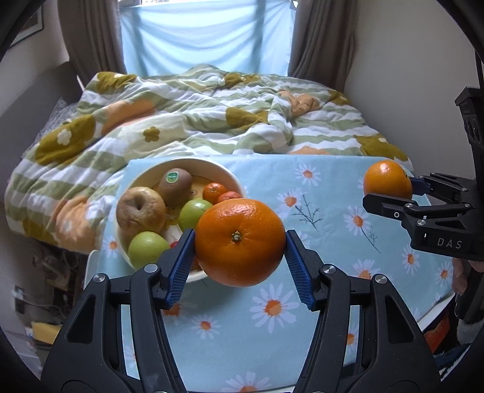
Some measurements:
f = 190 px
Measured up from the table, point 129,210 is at 7 centimeters.
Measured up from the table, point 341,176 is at 0 centimeters.
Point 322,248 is 0 centimeters above the table.
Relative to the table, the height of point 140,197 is 7 centimeters.
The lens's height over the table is 25 centimeters.
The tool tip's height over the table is 13 centimeters.
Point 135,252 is 6 centimeters above the table.
